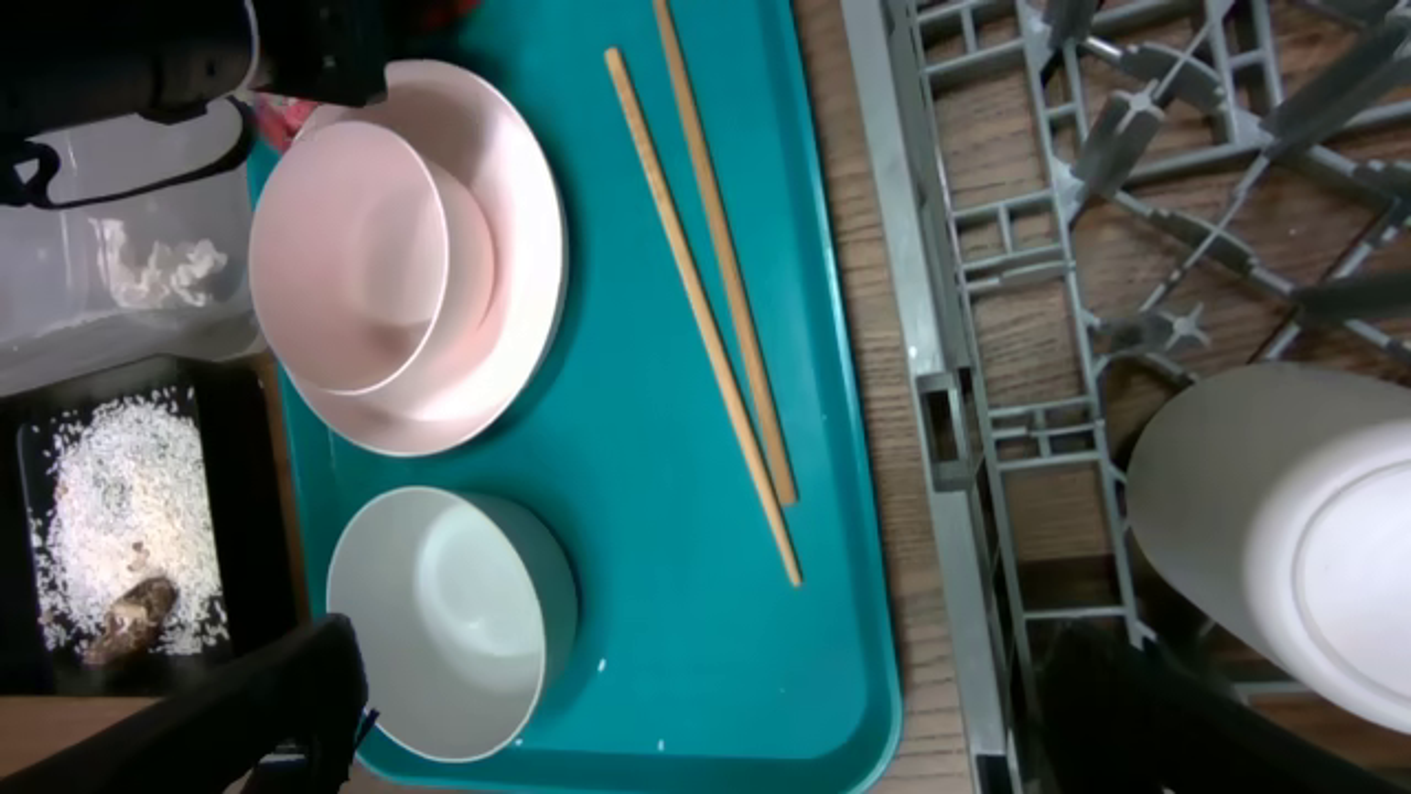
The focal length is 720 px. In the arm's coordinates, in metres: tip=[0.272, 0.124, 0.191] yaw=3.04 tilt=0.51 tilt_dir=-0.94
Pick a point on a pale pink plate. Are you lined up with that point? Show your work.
Pale pink plate: at (523, 248)
Where the gripper would land: (877, 461)
Error right in the image ≈ -0.154 m
Error up in the image ≈ 0.087 m
Image right, in the arm's axes = (cos(yaw), sin(yaw)) = (cos(3.04), sin(3.04)) = (-0.995, 0.101)
Image up, in the arm's axes = (-sin(yaw), cos(yaw)) = (-0.101, -0.995)
Move = error right × image right + error up × image up = -0.154 × (-0.995, 0.101) + 0.087 × (-0.101, -0.995) = (0.144, -0.102) m
New position = tip + move = (0.272, 0.124) + (0.144, -0.102) = (0.416, 0.022) m
Length of the move = √(0.144² + (-0.102)²) = 0.176 m
Lined up (within 0.02 m)? 0.176 ≥ 0.02, so no
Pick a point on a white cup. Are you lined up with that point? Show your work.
White cup: at (1290, 561)
Where the gripper would land: (877, 461)
Error right in the image ≈ 0.088 m
Error up in the image ≈ 0.004 m
Image right, in the arm's axes = (cos(yaw), sin(yaw)) = (cos(3.04), sin(3.04)) = (-0.995, 0.101)
Image up, in the arm's axes = (-sin(yaw), cos(yaw)) = (-0.101, -0.995)
Move = error right × image right + error up × image up = 0.088 × (-0.995, 0.101) + 0.004 × (-0.101, -0.995) = (-0.088, 0.005) m
New position = tip + move = (0.272, 0.124) + (-0.088, 0.005) = (0.184, 0.129) m
Length of the move = √((-0.088)² + 0.005²) = 0.088 m
Lined up (within 0.02 m)? 0.088 ≥ 0.02, so no
